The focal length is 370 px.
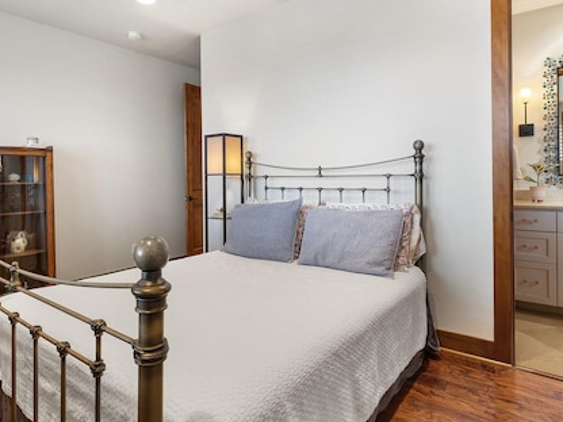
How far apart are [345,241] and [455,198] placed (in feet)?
2.63

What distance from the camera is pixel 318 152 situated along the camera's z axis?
3.08 m

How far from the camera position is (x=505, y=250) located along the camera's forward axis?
7.70 feet

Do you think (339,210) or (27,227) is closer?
(339,210)

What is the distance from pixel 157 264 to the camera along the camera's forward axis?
789mm

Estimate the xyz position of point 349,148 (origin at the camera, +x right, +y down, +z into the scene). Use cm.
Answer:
(53, -50, 291)

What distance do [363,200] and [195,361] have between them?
201cm

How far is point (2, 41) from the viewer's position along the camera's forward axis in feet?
10.3

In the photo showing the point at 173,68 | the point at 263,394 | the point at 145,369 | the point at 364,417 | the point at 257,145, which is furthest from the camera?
the point at 173,68

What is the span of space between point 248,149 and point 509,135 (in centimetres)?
209

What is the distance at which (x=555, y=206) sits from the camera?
3118 mm

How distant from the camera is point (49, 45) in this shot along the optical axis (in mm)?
3471

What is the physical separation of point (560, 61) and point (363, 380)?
11.5 ft

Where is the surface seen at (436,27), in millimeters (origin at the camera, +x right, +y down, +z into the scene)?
(1035, -1238, 2482)

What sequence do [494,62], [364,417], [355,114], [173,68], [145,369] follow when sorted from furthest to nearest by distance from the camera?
[173,68] > [355,114] > [494,62] > [364,417] > [145,369]

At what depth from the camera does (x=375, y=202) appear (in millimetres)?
2855

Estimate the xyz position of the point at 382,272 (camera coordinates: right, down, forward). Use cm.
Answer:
(57, 34, 221)

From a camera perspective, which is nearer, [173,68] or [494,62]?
[494,62]

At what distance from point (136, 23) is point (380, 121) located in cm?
253

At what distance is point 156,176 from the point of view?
4.60 metres

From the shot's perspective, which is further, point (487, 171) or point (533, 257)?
point (533, 257)

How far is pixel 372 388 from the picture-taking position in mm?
1617

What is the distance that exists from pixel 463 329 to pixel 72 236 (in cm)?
362
